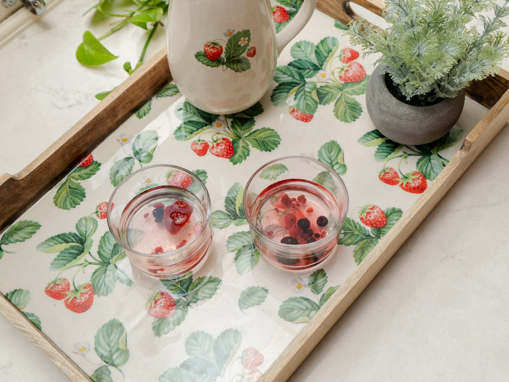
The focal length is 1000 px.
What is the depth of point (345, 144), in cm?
98.8
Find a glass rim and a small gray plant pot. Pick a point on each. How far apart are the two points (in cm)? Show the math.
Glass rim: at (287, 245), depth ≈ 89.1 cm
Small gray plant pot: at (409, 115), depth ≈ 93.3 cm
Difference in the image plane ≈ 16.7 cm
Depth difference = 93.3 - 89.1 = 4.2 cm
Distance = √(difference in the image plane² + depth difference²) = √(16.7² + 4.2²) = 17.2 cm
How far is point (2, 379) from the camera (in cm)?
93.1
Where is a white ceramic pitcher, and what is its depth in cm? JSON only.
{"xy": [225, 21], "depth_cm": 89.8}
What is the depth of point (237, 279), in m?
0.92
